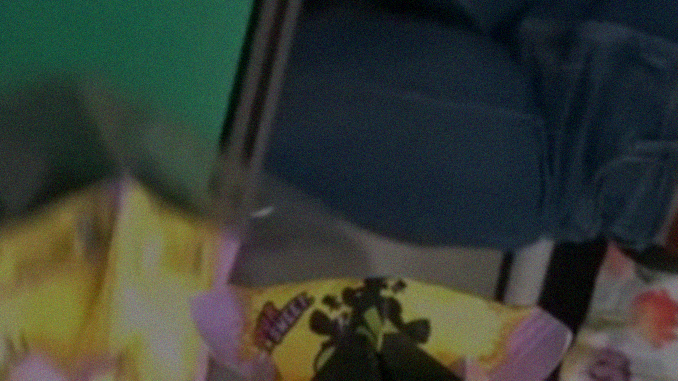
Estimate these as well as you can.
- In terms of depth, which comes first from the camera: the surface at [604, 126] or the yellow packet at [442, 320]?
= yellow packet at [442, 320]
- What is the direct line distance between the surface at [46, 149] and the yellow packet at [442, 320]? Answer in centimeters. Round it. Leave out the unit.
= 15
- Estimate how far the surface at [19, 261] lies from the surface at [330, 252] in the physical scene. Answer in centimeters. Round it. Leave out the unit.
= 10
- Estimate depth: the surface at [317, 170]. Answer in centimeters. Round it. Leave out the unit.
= 53
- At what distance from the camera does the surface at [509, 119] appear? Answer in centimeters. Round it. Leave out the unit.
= 59
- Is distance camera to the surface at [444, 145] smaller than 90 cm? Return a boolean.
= True
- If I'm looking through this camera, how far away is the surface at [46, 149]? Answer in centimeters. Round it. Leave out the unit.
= 21
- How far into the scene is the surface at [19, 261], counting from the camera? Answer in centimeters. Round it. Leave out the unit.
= 19
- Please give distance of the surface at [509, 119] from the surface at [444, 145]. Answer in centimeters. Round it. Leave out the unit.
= 8
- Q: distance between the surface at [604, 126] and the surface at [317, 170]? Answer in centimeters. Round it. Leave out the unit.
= 28
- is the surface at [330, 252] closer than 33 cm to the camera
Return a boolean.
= True
